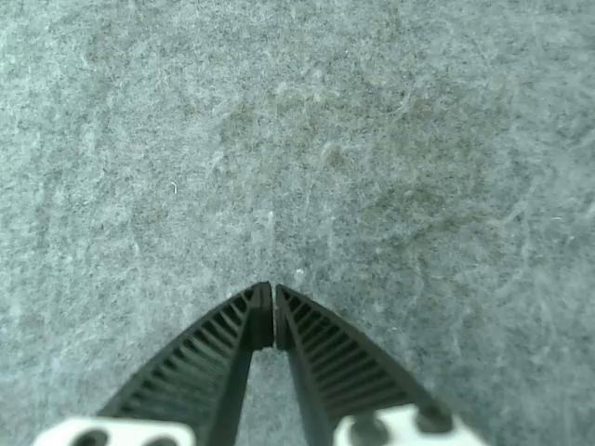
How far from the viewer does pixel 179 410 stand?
0.079 metres

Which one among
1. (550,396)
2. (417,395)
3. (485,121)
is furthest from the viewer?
(485,121)

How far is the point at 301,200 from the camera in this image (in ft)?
0.553

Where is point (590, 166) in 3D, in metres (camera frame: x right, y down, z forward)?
(0.120, -0.023, 0.171)

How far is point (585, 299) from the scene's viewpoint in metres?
0.156

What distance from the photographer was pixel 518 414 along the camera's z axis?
14.5 cm

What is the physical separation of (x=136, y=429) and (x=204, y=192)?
11.1 centimetres

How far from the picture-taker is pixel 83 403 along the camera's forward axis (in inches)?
5.88

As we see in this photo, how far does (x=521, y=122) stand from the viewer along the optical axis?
0.177m

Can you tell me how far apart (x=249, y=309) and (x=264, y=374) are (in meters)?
0.049

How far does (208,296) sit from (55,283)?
2.34 inches

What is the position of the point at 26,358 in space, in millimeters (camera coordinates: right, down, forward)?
(-99, 49, 154)

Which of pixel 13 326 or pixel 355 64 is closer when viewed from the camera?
pixel 13 326

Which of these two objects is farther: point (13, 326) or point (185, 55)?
point (185, 55)

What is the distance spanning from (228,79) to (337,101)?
49mm

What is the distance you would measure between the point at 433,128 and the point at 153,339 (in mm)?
139

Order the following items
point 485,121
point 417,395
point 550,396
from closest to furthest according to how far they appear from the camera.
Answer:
point 417,395, point 550,396, point 485,121

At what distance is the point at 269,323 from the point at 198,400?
37mm

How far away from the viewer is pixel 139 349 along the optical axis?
0.505 feet

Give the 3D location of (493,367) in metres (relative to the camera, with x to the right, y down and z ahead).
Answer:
(0.070, 0.051, 0.150)

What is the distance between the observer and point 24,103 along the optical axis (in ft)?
0.600

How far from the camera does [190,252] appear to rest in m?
0.163

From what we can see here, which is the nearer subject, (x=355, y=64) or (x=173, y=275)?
(x=173, y=275)
